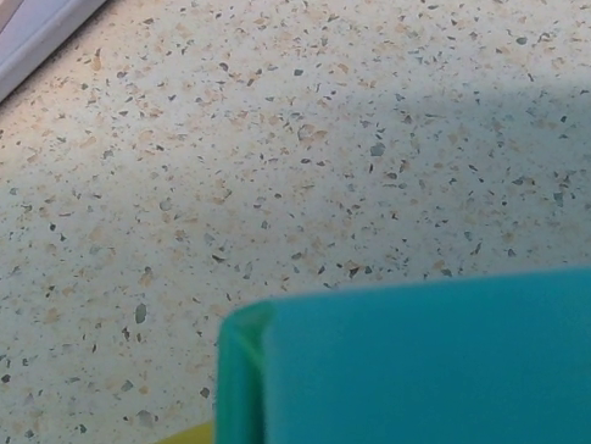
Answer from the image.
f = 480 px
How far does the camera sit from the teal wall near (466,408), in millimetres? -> 51 mm
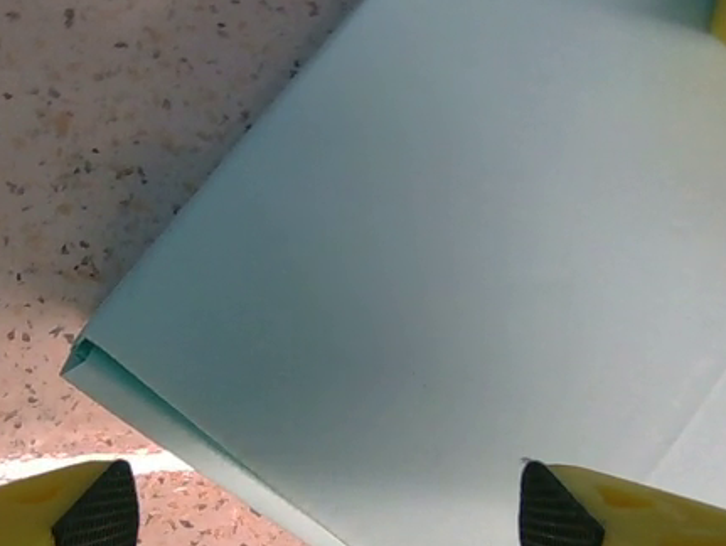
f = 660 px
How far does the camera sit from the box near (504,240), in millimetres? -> 135 mm
